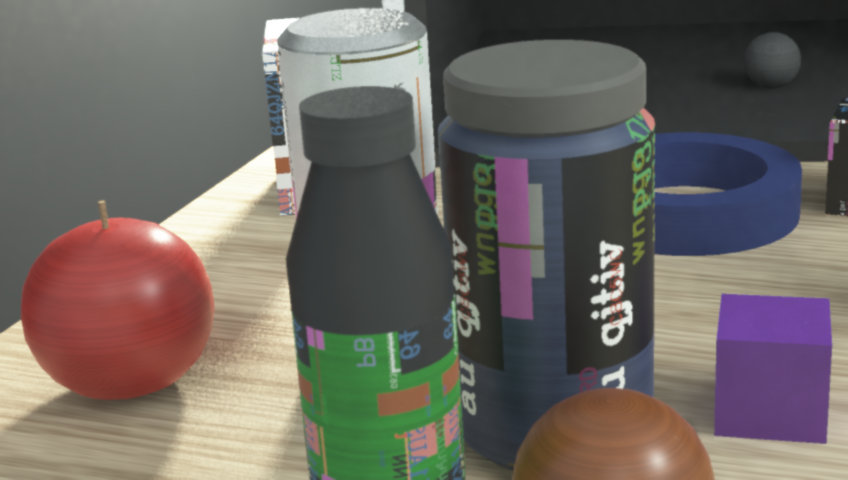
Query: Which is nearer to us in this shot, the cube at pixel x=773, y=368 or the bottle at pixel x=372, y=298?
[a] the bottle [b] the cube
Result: [a]
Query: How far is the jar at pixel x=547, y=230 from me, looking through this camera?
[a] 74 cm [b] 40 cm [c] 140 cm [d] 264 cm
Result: [b]
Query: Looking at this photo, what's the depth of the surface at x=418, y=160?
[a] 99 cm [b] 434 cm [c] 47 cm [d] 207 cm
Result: [c]
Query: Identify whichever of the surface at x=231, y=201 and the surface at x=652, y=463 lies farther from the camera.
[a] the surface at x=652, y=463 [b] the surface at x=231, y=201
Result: [b]
